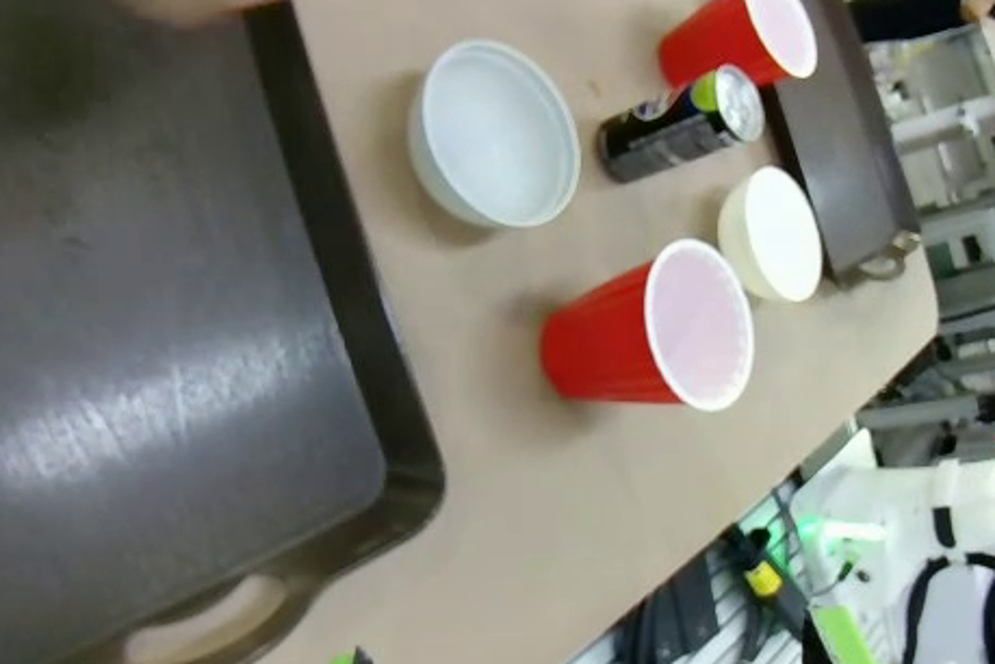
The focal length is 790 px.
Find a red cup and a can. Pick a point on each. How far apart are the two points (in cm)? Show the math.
Red cup: pixel (753, 27), depth: about 55.2 cm
Can: pixel (670, 131), depth: about 50.5 cm
Offset across the image: about 12.3 cm
Depth offset = 55.2 - 50.5 = 4.7 cm
Straight-line distance = sqrt(offset across the image^2 + depth offset^2) = sqrt(12.3^2 + 4.7^2) = 13.2 cm
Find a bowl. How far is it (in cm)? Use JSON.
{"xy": [493, 131], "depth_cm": 47.8}
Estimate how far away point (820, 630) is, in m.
0.115
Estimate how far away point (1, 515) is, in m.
0.271
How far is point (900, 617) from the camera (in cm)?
110.0
